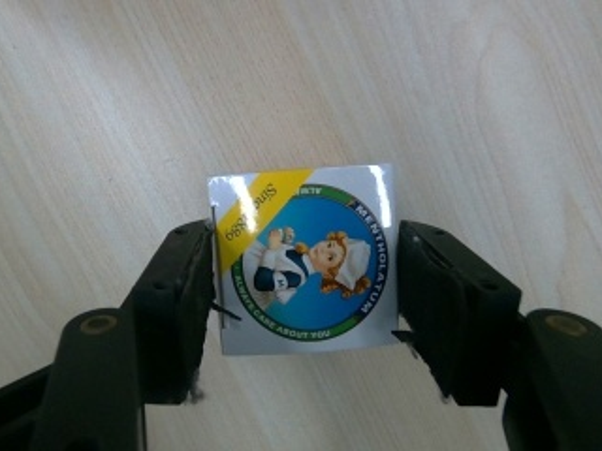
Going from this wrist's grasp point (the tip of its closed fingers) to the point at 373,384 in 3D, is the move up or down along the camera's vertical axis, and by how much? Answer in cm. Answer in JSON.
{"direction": "down", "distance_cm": 6.0}

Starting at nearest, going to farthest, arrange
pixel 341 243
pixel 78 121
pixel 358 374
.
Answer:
pixel 341 243, pixel 78 121, pixel 358 374

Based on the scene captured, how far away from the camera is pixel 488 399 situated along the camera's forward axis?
7.6 cm

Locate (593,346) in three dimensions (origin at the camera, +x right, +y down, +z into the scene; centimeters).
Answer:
(4.3, 1.8, 6.4)

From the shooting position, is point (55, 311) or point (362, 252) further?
point (55, 311)

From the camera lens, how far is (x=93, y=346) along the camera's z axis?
0.060 metres

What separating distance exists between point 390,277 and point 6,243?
0.499 feet

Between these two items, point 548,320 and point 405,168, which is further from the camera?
point 405,168

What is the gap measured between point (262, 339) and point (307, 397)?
9.6cm

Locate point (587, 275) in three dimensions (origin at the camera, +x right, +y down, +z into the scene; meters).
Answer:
(0.114, 0.020, 0.172)

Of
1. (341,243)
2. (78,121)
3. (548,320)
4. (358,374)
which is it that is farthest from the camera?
(358,374)

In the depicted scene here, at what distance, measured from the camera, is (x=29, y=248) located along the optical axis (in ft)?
0.506

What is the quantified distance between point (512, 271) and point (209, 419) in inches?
5.44

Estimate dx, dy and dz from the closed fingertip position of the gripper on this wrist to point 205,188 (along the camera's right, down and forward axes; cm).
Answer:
(-3.7, -2.1, 4.4)

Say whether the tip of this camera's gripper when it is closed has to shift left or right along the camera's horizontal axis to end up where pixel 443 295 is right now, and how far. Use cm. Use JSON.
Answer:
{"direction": "right", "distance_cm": 2.6}

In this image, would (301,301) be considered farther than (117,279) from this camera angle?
No

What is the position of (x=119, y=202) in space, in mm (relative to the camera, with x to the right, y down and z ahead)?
(-71, -9, 155)

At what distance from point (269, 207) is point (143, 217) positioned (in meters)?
0.091

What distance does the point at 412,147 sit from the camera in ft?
0.523

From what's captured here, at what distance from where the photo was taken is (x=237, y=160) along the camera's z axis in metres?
0.156

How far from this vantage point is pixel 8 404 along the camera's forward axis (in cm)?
5.8

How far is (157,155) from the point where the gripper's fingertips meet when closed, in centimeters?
7.6

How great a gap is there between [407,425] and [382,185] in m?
0.135

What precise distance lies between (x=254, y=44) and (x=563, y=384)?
0.455 ft

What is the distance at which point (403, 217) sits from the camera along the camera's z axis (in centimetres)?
16.4

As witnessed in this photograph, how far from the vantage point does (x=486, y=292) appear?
0.069 m

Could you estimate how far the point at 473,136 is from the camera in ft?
0.527
